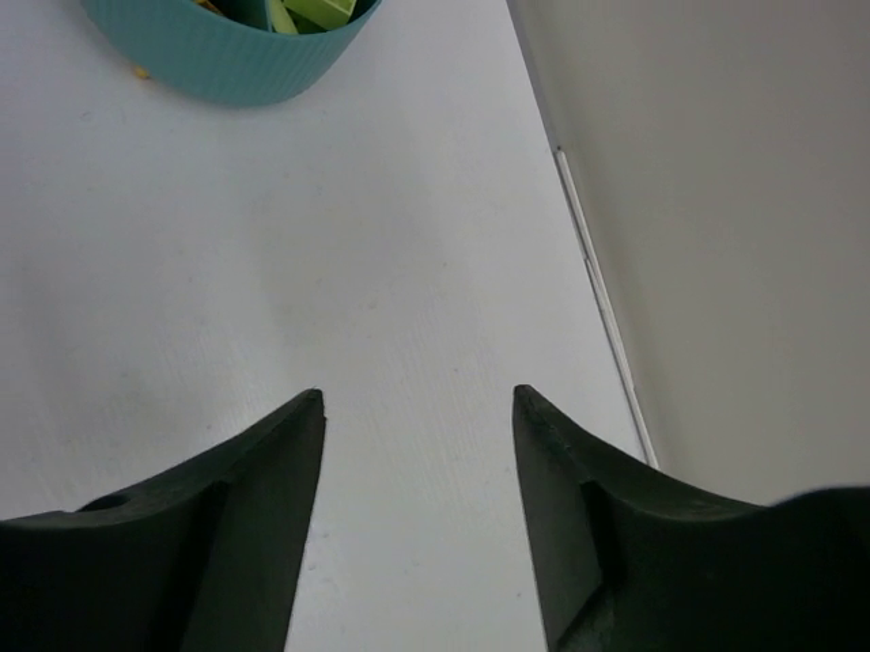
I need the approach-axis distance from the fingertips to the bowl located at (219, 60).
Around 172 millimeters.
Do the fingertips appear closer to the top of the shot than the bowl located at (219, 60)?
No.
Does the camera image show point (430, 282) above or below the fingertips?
Above.
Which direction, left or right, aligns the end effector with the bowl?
Left.
